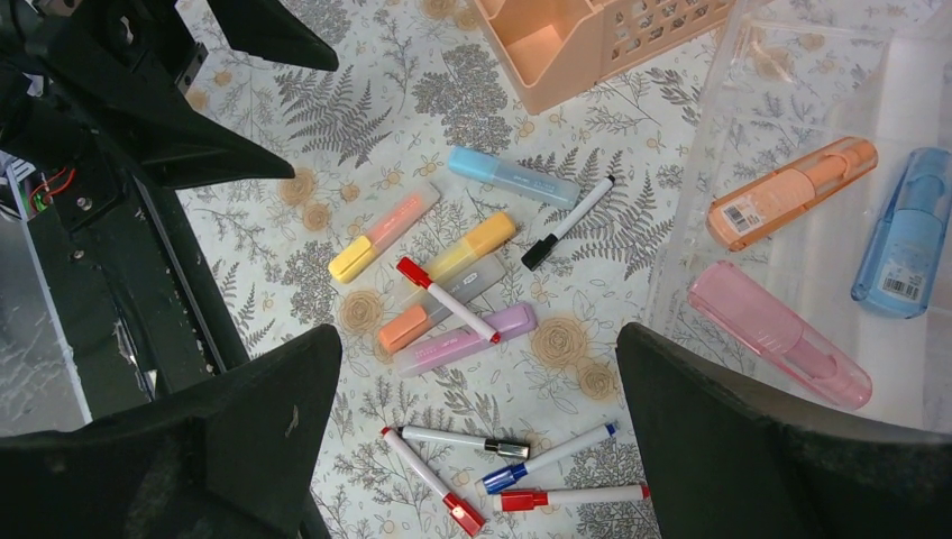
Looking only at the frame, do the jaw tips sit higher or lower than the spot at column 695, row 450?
higher
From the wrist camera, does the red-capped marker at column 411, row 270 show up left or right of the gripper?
left
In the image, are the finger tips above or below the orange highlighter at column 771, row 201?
below
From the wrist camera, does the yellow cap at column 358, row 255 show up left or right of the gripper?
left
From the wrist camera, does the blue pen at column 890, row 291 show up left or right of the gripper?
right
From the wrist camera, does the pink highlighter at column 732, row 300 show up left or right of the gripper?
right
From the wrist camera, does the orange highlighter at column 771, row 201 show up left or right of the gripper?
right
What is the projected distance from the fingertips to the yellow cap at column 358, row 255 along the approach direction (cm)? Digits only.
20.0
